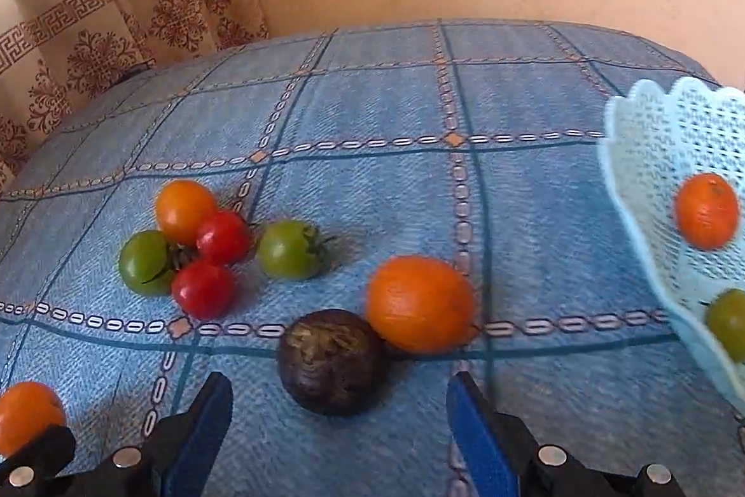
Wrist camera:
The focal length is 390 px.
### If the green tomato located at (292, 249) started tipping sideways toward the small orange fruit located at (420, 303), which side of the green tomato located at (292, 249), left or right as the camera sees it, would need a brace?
right

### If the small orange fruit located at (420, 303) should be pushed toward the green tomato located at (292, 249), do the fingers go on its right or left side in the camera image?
right

